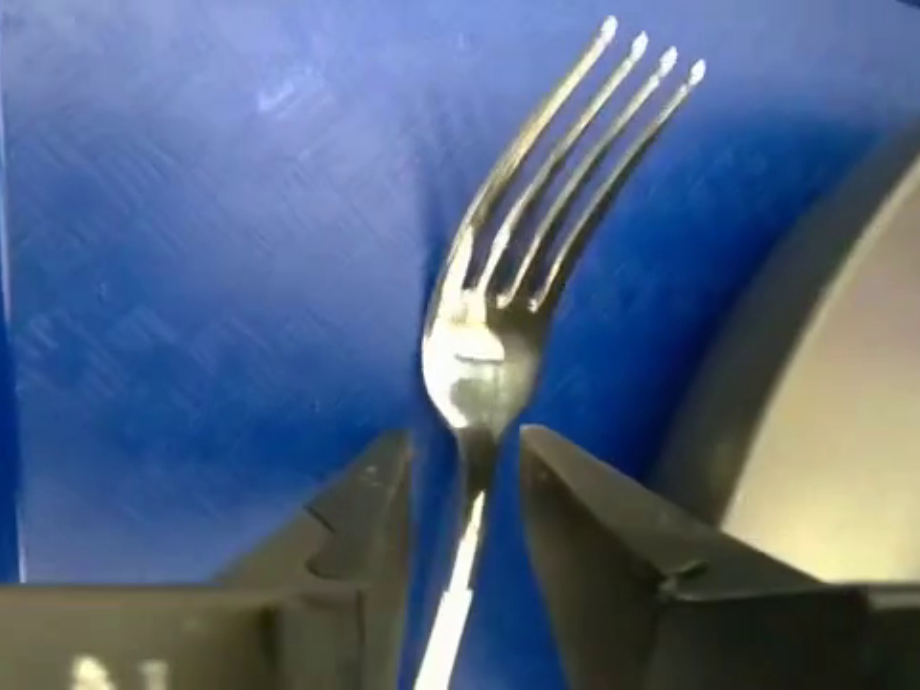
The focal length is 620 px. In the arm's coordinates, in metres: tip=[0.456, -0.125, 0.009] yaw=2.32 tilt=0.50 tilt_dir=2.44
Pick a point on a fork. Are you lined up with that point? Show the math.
Fork: at (483, 368)
Going straight down, the gripper lands at: (453, 455)
Error right in the image ≈ 0.007 m
Error up in the image ≈ 0.016 m
Image right, in the arm's axes = (cos(yaw), sin(yaw)) = (cos(2.32), sin(2.32)) = (-0.681, 0.732)
Image up, in the arm's axes = (-sin(yaw), cos(yaw)) = (-0.732, -0.681)
Move = error right · image right + error up · image up = 0.007 · (-0.681, 0.732) + 0.016 · (-0.732, -0.681) = (-0.016, -0.006) m
New position = tip + move = (0.456, -0.125) + (-0.016, -0.006) = (0.440, -0.131) m
Length of the move = √((-0.016)² + (-0.006)²) = 0.017 m
Lined up (within 0.02 m)? 0.017 < 0.02, so yes
